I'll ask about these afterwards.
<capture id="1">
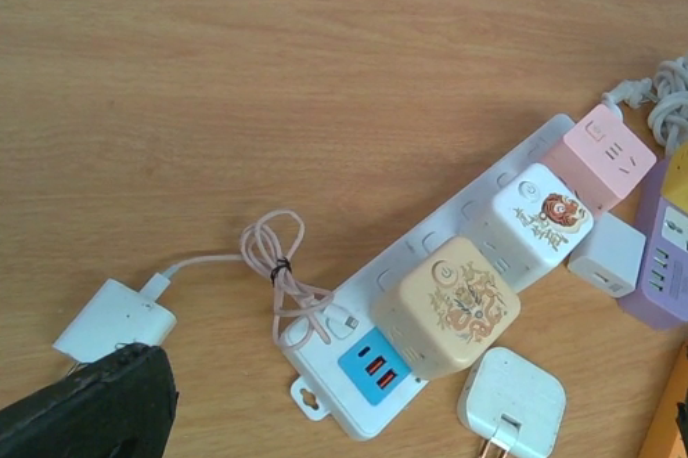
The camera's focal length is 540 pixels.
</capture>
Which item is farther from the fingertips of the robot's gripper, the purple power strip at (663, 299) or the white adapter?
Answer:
the purple power strip
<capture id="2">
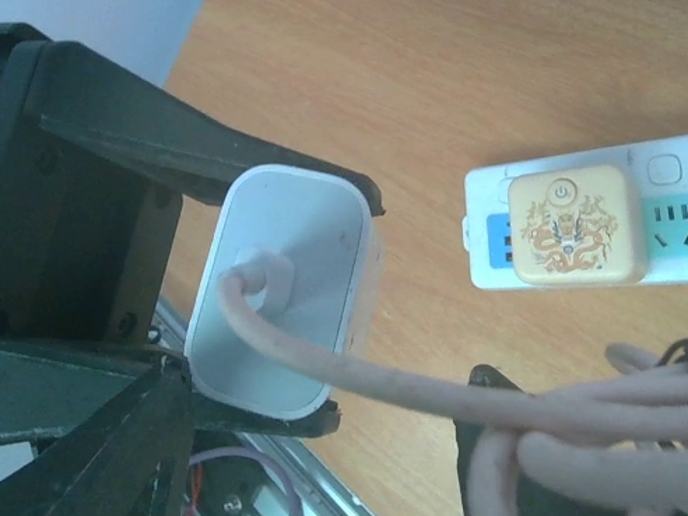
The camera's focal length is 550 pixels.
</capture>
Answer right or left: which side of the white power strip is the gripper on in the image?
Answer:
left
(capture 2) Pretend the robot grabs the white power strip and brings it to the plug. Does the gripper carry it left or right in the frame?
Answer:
left
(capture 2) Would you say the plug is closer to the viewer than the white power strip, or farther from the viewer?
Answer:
closer
